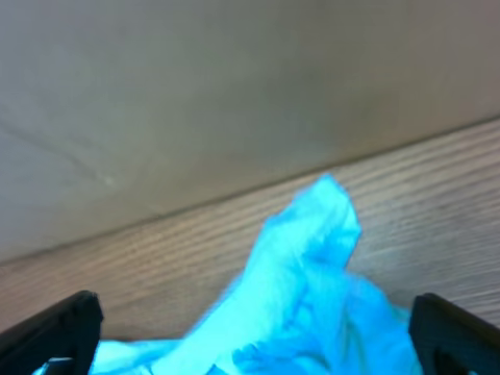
- Tell me how far into the scene the blue cloth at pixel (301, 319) sits, measured from the camera.
1. 12 centimeters 2. 6 centimeters 3. 3 centimeters 4. 26 centimeters
- 4
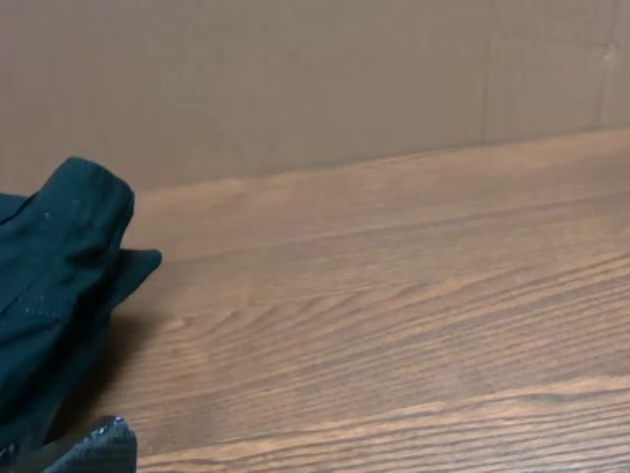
- Tell me how far into the scene the cloth at pixel (2, 273) sits, measured from the camera.
1. 26 centimeters 2. 42 centimeters
- 1
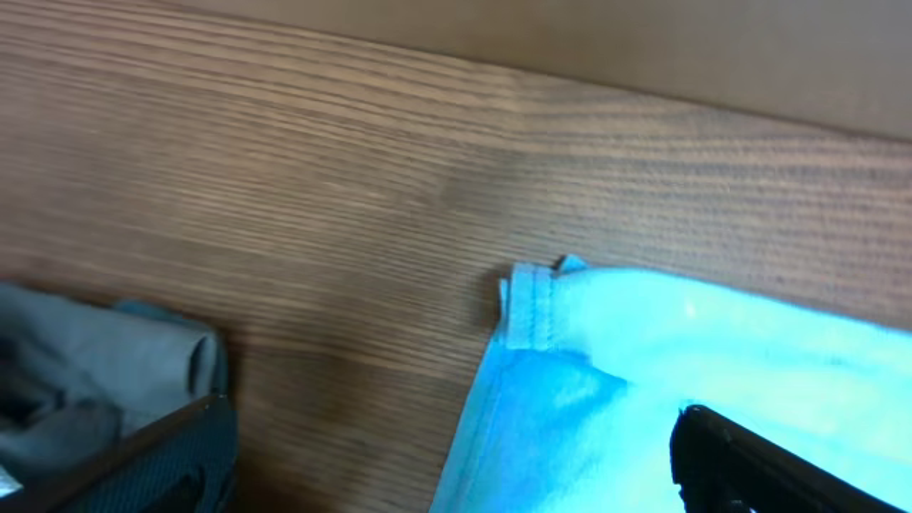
- Tell me how far into the scene the blue cloth at pixel (624, 344) sits, measured from the camera.
1. 22 centimeters 2. 39 centimeters
- 1
